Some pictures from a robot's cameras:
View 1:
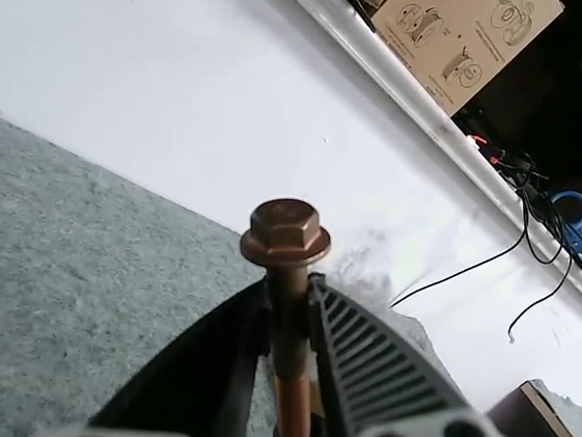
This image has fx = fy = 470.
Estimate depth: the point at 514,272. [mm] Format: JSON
{"value_mm": 853}
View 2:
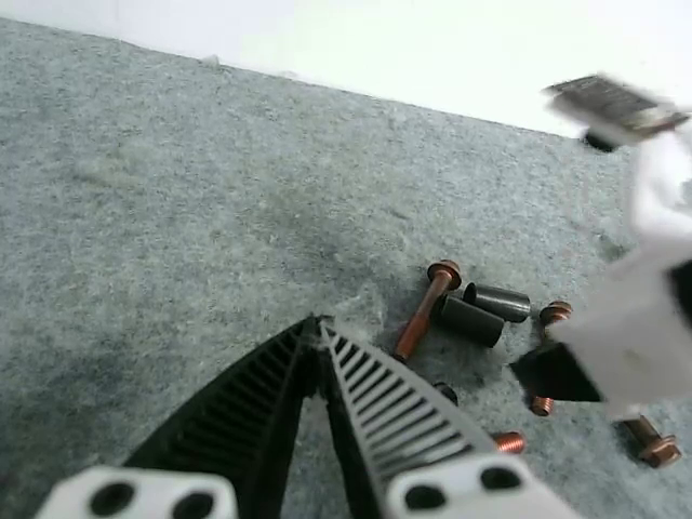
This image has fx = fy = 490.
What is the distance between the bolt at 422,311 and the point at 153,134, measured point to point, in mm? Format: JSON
{"value_mm": 209}
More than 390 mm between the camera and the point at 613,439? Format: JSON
{"value": false}
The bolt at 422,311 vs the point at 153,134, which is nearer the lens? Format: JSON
{"value": "bolt at 422,311"}
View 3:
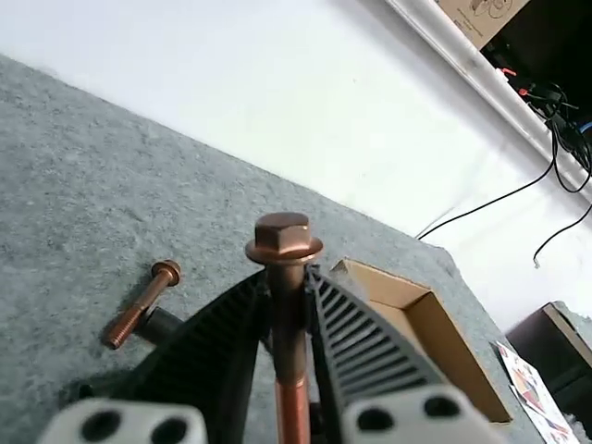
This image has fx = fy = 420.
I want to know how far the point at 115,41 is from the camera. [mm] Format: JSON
{"value_mm": 384}
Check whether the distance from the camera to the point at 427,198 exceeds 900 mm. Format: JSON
{"value": false}
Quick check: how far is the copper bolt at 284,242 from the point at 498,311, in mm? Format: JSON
{"value_mm": 1106}
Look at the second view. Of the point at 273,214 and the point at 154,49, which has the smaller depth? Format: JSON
{"value": "point at 273,214"}
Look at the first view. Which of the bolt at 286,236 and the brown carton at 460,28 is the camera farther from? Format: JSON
{"value": "brown carton"}
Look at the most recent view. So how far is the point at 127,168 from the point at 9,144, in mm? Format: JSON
{"value_mm": 85}
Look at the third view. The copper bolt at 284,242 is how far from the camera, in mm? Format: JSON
{"value_mm": 116}
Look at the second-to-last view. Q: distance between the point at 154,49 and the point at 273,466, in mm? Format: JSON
{"value_mm": 394}
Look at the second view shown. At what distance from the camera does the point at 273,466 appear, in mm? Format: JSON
{"value_mm": 91}
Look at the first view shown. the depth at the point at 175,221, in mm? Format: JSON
{"value_mm": 416}
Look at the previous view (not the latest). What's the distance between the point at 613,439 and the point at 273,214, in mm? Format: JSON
{"value_mm": 220}
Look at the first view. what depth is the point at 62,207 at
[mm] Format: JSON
{"value_mm": 330}
